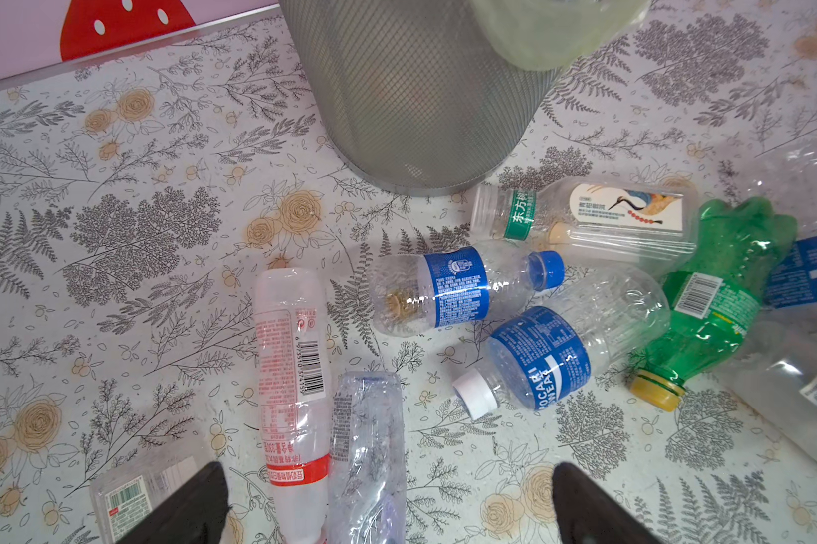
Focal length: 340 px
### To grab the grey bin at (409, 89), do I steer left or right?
Right, judging by the image.

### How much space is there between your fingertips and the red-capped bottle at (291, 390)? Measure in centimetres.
Approximately 15.8 centimeters.

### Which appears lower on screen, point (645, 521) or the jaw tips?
In the camera image, point (645, 521) appears lower than the jaw tips.

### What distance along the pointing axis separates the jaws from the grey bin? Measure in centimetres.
Close to 17.2 centimeters.

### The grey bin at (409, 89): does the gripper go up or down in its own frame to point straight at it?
You'd move up.

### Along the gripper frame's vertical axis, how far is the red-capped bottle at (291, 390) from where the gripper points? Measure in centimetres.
Move 7.6 centimeters down.

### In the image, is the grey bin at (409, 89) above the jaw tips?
Yes.

